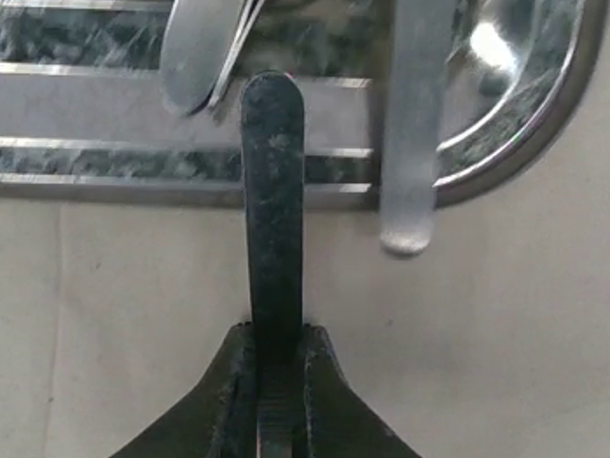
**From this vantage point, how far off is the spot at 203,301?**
It's 14.4 cm away.

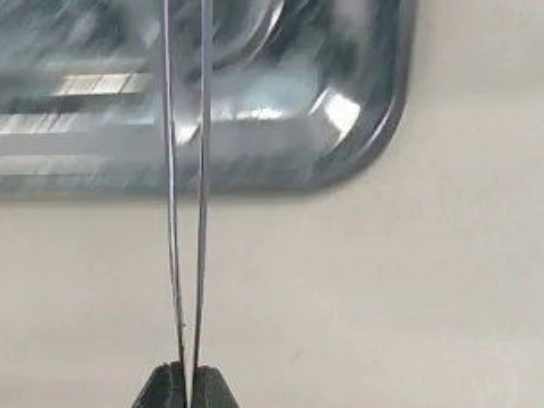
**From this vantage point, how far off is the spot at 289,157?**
It's 22.2 cm away.

